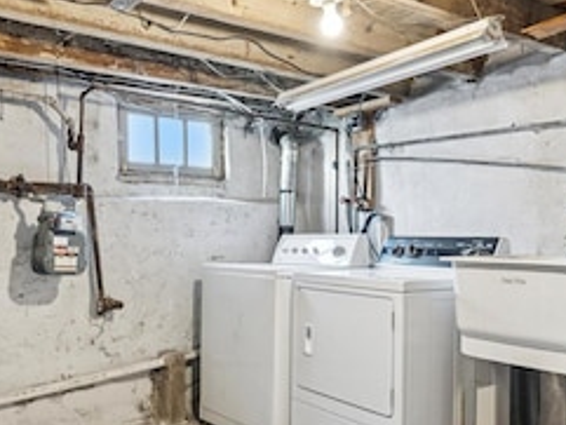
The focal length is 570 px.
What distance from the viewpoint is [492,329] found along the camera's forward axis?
7.51ft

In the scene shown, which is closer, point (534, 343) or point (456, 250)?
point (534, 343)

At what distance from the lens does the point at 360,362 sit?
2592mm

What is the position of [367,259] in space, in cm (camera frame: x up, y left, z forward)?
(-28, -46, 336)

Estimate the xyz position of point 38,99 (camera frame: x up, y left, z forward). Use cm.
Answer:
(64, 140, 316)

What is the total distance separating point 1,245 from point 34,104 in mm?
817

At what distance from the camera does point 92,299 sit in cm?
330

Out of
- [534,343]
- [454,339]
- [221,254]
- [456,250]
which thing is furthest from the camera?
[221,254]

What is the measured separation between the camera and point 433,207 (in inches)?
138

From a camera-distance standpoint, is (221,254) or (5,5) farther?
(221,254)

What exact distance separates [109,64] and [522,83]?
2.15 metres

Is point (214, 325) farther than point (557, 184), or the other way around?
point (214, 325)

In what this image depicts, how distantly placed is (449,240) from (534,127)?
0.71 m

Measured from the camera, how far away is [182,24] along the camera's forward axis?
9.01 ft

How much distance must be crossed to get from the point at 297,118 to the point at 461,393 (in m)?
2.23

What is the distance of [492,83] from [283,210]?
1599 millimetres

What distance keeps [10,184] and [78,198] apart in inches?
15.5

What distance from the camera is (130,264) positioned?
11.3 ft

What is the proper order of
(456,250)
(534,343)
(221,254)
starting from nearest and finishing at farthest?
(534,343)
(456,250)
(221,254)

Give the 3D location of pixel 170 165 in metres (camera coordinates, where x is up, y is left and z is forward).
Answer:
(0.30, 0.76, 3.70)

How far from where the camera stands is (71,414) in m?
3.18

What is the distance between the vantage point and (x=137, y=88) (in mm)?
3377

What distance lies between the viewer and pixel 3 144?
3.04m
